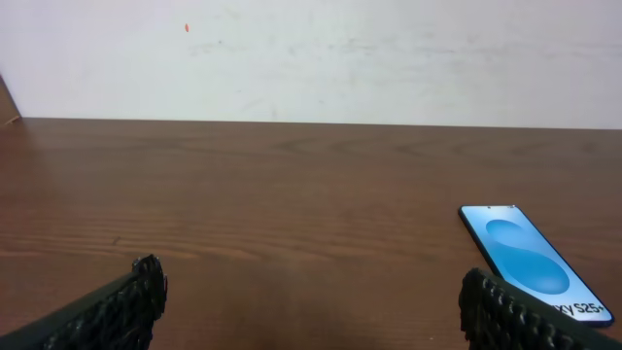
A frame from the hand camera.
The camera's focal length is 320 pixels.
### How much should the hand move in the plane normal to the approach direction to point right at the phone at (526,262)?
It's 8.4 in right and 5.7 in down in the gripper's frame.

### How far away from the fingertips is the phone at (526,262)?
12.2 in away.

